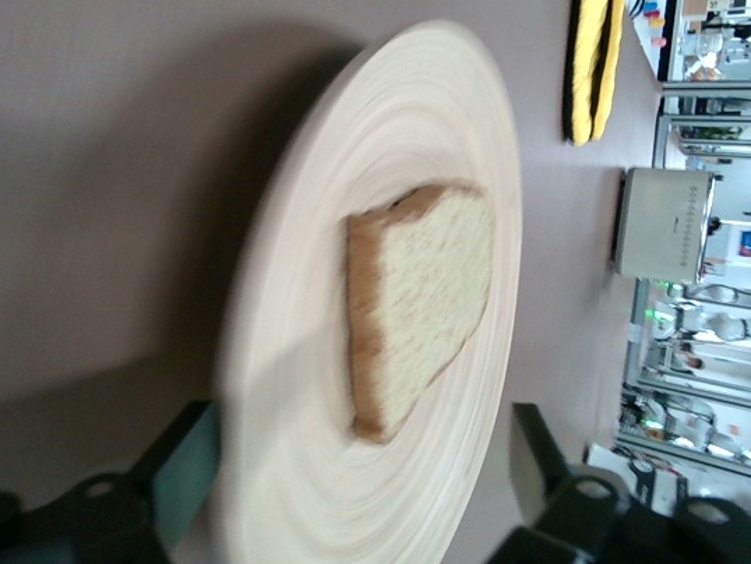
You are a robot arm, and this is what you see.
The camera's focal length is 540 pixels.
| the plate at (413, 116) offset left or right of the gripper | Right: 0.02 meters |
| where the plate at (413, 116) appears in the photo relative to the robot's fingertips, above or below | Above |
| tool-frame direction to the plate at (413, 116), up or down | Up |
